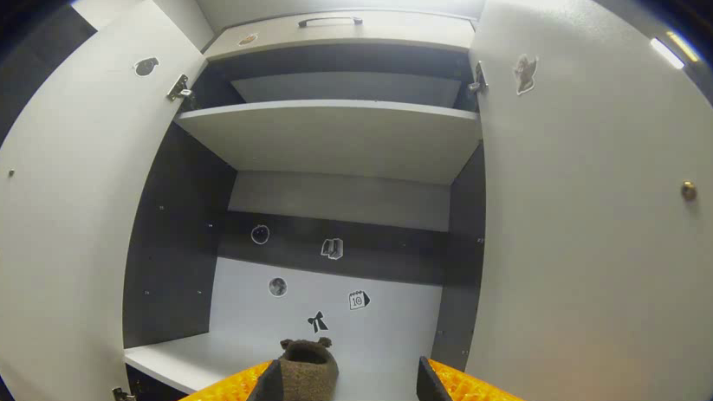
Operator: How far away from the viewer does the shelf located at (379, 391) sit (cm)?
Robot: Close to 33.8 centimeters.
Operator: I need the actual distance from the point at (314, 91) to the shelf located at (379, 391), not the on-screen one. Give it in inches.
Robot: They're about 25.4 inches apart.
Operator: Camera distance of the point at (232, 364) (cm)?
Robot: It's about 35.4 centimeters away.
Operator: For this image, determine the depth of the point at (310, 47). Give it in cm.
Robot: I'd estimate 41.1 centimeters.
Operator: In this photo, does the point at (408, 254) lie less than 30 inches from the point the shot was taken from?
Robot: yes
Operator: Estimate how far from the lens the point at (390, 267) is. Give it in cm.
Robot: Depth: 51.9 centimeters.
